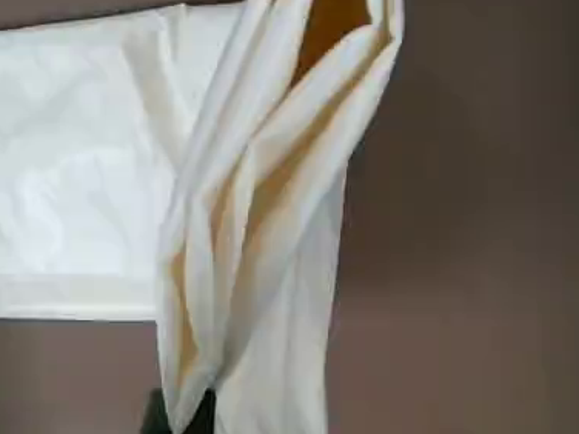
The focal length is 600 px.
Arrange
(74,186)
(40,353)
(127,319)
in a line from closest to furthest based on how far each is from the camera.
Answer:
(74,186) < (127,319) < (40,353)

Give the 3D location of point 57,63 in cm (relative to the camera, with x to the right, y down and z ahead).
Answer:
(-17.0, -11.3, 42.0)

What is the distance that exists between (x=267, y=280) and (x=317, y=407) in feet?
0.253

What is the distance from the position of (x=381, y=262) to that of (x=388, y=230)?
26mm

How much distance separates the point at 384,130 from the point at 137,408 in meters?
0.334

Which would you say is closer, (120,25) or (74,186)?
(120,25)

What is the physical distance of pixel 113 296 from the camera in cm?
48.6

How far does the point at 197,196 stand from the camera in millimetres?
148

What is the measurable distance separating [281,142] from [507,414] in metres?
0.401

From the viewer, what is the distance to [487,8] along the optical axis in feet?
1.239

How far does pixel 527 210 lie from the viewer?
0.420m

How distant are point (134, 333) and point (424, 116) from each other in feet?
0.971

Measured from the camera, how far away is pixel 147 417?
0.132m

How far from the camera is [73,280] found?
0.487 m

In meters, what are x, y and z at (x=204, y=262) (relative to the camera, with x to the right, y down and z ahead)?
(-0.021, 0.011, 0.144)

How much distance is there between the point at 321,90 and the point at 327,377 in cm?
37.0

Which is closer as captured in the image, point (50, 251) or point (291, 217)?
point (291, 217)

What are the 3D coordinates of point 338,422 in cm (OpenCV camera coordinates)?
(3.9, 17.1, 50.7)

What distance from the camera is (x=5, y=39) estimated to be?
42.0 centimetres

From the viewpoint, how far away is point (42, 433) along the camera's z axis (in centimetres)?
56.7

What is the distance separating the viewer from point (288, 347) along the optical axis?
0.200 m

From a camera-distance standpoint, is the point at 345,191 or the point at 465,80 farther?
the point at 345,191

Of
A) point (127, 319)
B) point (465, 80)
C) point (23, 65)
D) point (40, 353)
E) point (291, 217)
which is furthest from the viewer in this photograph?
point (40, 353)
